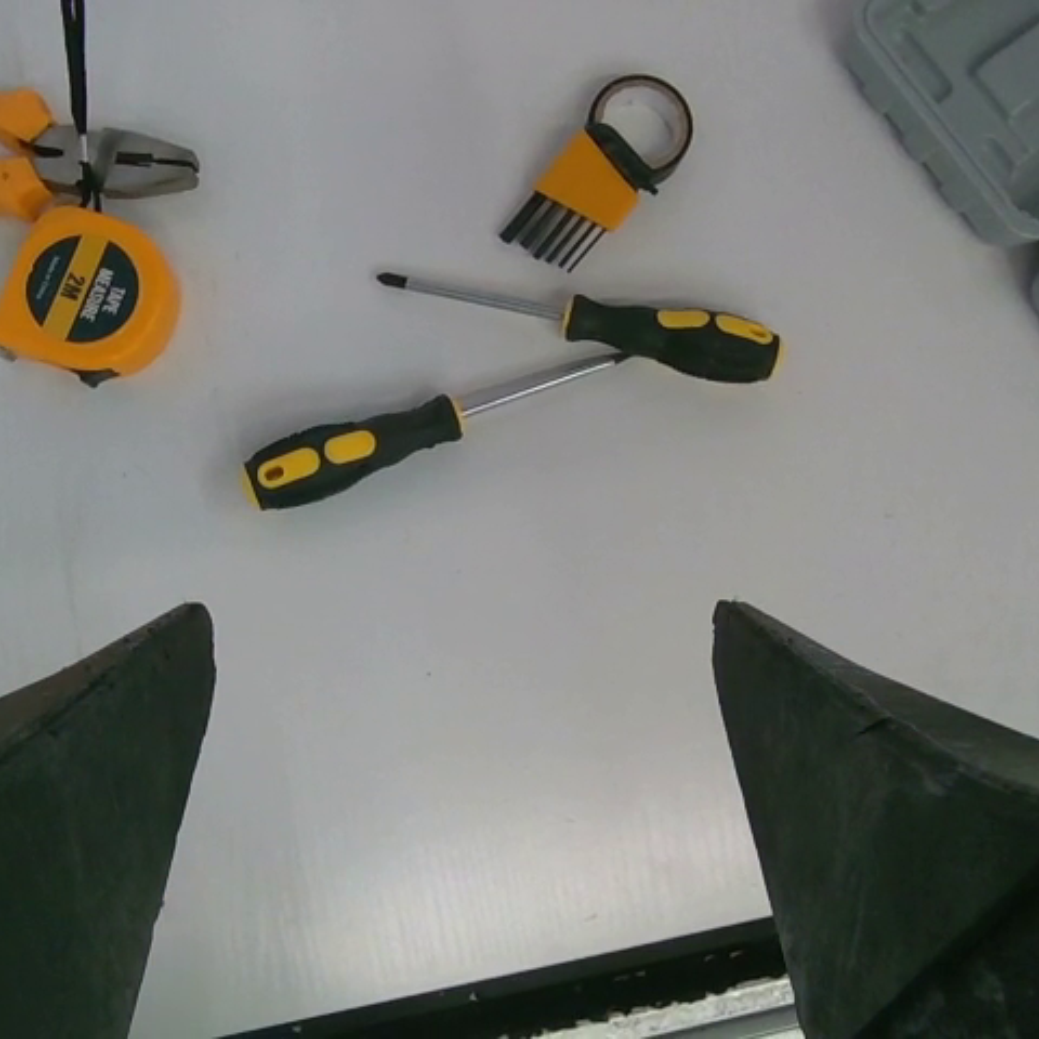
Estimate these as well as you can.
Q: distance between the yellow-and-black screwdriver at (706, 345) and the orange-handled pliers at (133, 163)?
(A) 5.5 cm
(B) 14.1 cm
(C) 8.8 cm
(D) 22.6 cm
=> (D) 22.6 cm
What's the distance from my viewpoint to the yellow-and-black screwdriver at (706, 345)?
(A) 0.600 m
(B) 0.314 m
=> (B) 0.314 m
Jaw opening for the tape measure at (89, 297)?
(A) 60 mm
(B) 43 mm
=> (A) 60 mm
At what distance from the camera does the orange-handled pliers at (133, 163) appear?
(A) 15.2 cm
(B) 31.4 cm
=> (B) 31.4 cm
